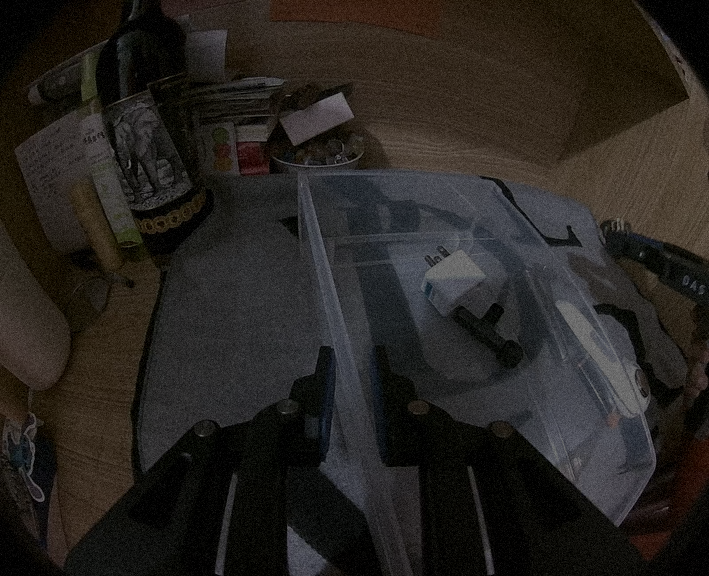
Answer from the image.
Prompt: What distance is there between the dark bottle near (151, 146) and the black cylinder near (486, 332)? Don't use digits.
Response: Ten inches

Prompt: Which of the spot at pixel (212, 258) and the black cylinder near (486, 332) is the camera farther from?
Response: The spot at pixel (212, 258)

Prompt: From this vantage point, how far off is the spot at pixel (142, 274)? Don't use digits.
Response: Eight inches

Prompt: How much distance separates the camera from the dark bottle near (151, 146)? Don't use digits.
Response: Five inches

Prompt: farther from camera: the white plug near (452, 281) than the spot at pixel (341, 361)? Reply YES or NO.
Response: YES

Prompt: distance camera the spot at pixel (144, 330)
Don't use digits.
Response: Seven inches

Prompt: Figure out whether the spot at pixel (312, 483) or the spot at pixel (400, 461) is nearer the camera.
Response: The spot at pixel (400, 461)

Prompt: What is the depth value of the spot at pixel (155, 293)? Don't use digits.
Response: Eight inches

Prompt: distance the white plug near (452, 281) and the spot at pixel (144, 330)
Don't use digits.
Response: Nine inches

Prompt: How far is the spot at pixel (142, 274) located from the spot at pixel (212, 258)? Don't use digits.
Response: Three inches

